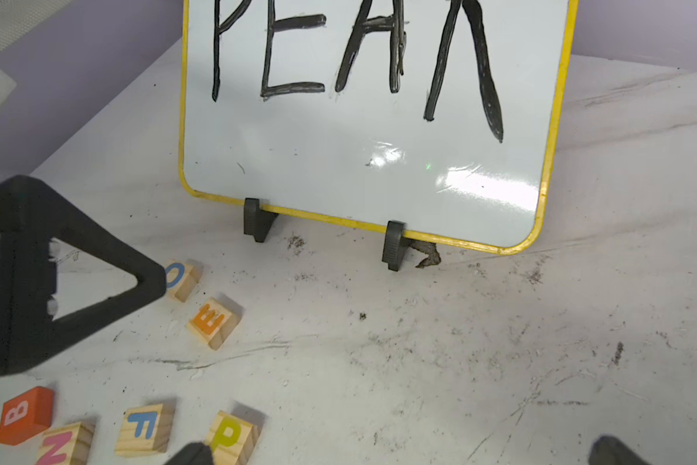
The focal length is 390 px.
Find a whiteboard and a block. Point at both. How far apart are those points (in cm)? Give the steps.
Whiteboard: at (346, 158), depth ≈ 32.8 cm
Block: at (25, 414), depth ≈ 30.6 cm
Difference across the image ≈ 31.1 cm
Depth difference = 32.8 - 30.6 = 2.2 cm
Total distance = sqrt(difference across the image^2 + depth difference^2) = sqrt(31.1^2 + 2.2^2) = 31.2 cm
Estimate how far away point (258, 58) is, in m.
0.352
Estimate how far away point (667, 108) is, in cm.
36.9
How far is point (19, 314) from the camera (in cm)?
13.8
